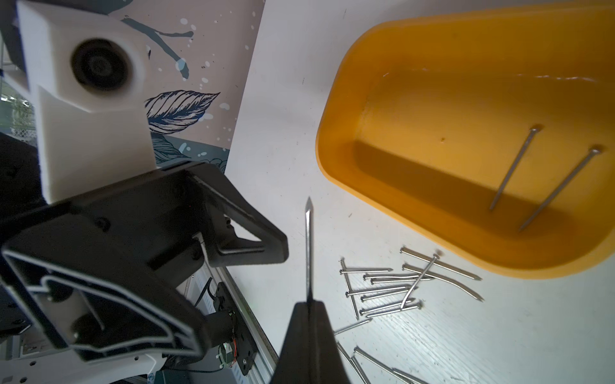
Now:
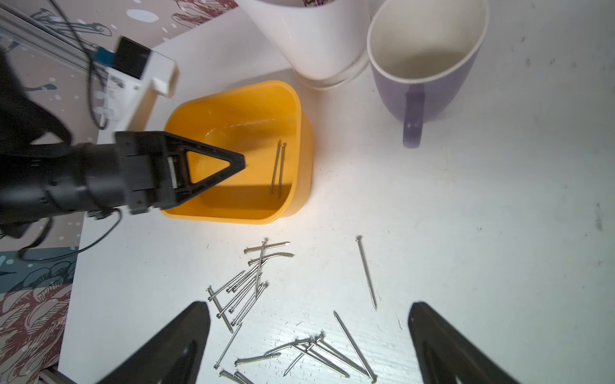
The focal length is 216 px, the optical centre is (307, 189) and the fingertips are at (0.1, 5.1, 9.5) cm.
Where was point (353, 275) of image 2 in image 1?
out of view
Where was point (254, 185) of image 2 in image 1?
[449, 173]
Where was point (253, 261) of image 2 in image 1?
[410, 267]
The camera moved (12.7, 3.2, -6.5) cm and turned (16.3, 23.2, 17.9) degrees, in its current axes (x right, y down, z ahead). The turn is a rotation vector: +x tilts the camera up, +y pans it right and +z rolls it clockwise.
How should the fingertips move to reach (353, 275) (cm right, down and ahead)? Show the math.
Same point in image 1: out of view, so can't triangulate
Depth ≈ 25.9 cm
Right of the camera ≈ 5.5 cm
Down from the camera ≈ 9.5 cm
From the fingertips = (right, down, depth) - fingertips = (5.5, 9.5, 25.9) - (0.1, 5.1, 9.5) = (5.4, 4.4, 16.4) cm
Would closing now pinch that exact spot? no
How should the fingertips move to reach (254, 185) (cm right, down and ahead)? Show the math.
Same point in image 1: (449, 173)
Lens distortion: small
With the camera's turn undone = (449, 173) rotated by (-16.3, -23.2, -17.9) degrees = (345, 208)
Shift in x = 345 - 254 = 91 px
Pixels from centre = 345 - 307 = 38 px
Depth = (focal length * move right - pixels from centre * move ahead) / shift = (216 * 12.7 - 38 * (-6.5)) / 91 = (2743.2 - (-247)) / 91 = 2990.2 / 91 = 32.9 cm
Right of the camera = (x - centre x) * depth / focal length = (254 - 307) * 32.9 / 216 = -8.1 cm
Down from the camera = (y - centre y) * depth / focal length = (185 - 189) * 32.9 / 216 = -0.6 cm
From the fingertips = (right, down, depth) - fingertips = (-8.1, -0.6, 32.9) - (0.1, 5.1, 9.5) = (-8.2, -5.7, 23.4) cm
Would closing now pinch that exact spot? no
